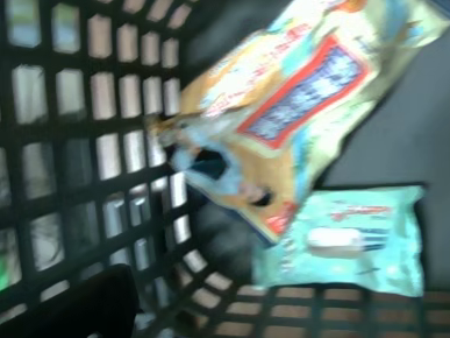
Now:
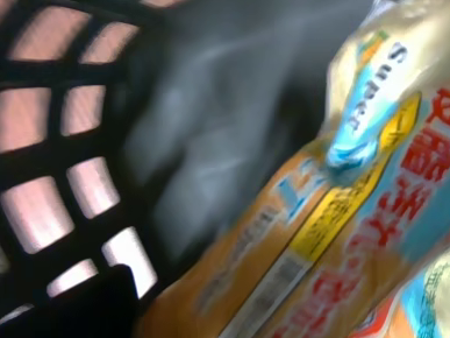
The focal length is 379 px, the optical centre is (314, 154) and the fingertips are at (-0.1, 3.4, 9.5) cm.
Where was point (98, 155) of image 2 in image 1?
[178, 39]
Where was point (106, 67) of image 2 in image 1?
[196, 1]
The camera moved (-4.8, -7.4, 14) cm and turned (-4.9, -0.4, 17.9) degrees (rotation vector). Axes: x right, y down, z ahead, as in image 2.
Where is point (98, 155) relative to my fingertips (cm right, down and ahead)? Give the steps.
In image 1: (178, 39)
Lens distortion: small
With the camera's turn undone = (178, 39) rotated by (4.9, 0.4, -17.9) degrees = (143, 52)
Disparity in y = 52 − 155 = -103 px
Pixels from centre = 52 − 154 = -102 px
Depth = (focal length × move down − pixels from centre × move ahead) ÷ disparity = (379 × (-7.4) − (-102) × 14) ÷ (-103) = (-2804.6 − (-1428)) ÷ (-103) = -1376.6 ÷ (-103) = 13.4 cm
Right of the camera = (x − centre x) × depth ÷ focal length = (98 − 314) × 13.4 ÷ 379 = -7.6 cm
Down from the camera = (y − centre y) × depth ÷ focal length = (155 − 154) × 13.4 ÷ 379 = 0.0 cm
From the fingertips = (right, down, depth) − fingertips = (-7.6, 0.0, 13.4) − (-0.1, 3.4, 9.5) = (-7.5, -3.4, 3.9) cm
If I closed now, would that point be between the fingertips? no
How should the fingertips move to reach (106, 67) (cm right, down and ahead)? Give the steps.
In image 1: (196, 1)
Lens distortion: small
With the camera's turn undone = (196, 1) rotated by (4.9, 0.4, -17.9) degrees = (147, 8)
Disparity in y = 8 − 67 = -59 px
Pixels from centre = 8 − 154 = -146 px
Depth = (focal length × move down − pixels from centre × move ahead) ÷ disparity = (379 × (-7.4) − (-146) × 14) ÷ (-59) = (-2804.6 − (-2044)) ÷ (-59) = -760.6 ÷ (-59) = 12.9 cm
Right of the camera = (x − centre x) × depth ÷ focal length = (106 − 314) × 12.9 ÷ 379 = -7.1 cm
Down from the camera = (y − centre y) × depth ÷ focal length = (67 − 154) × 12.9 ÷ 379 = -3.0 cm
From the fingertips = (right, down, depth) − fingertips = (-7.1, -3.0, 12.9) − (-0.1, 3.4, 9.5) = (-7.0, -6.4, 3.4) cm
If I closed now, would that point be between the fingertips? no
